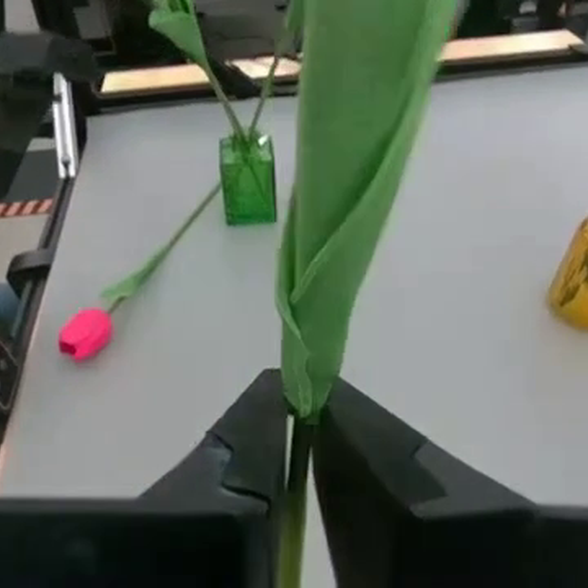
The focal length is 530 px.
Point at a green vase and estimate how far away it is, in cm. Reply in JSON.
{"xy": [245, 155], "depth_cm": 49.4}
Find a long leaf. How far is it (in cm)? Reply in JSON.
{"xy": [373, 46], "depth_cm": 6.1}
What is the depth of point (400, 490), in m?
0.061
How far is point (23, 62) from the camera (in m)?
0.303
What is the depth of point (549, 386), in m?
0.383
